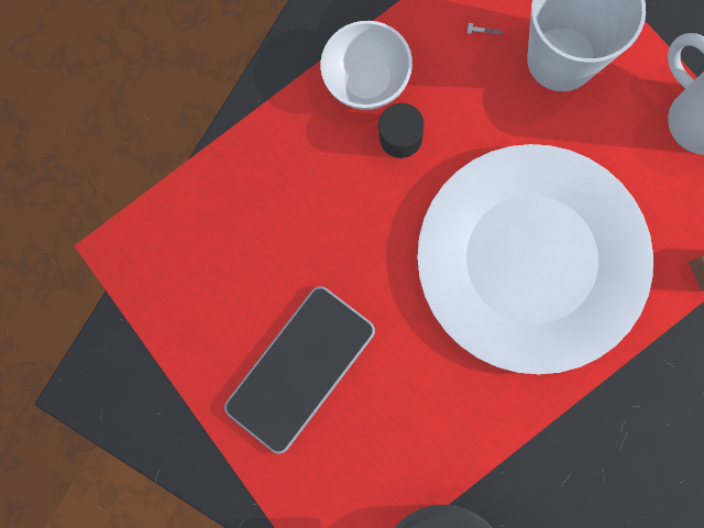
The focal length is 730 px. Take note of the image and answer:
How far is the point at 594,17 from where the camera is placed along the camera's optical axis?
2.137 ft

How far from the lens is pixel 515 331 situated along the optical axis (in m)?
0.64

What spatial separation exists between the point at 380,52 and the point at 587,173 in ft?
0.73

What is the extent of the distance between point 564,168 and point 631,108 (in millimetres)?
91

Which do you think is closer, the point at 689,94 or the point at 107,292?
the point at 689,94

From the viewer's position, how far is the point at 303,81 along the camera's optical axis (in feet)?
2.27

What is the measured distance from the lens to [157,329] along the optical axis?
0.67 metres

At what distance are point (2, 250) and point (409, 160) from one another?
969mm

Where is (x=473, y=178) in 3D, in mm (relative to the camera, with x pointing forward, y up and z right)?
(657, 77, 110)

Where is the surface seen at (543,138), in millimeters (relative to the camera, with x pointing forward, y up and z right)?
(672, 117, 178)

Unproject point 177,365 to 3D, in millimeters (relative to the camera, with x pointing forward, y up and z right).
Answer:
(660, -93, -159)

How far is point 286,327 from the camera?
651 millimetres

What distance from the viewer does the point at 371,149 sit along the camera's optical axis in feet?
2.23

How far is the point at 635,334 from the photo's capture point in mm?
641

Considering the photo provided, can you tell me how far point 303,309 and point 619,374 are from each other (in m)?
0.28

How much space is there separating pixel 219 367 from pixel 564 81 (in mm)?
402

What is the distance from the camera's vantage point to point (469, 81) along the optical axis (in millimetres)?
684

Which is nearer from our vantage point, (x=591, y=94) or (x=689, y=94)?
(x=689, y=94)

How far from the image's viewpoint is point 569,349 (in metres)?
0.63

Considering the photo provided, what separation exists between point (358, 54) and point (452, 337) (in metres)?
0.28
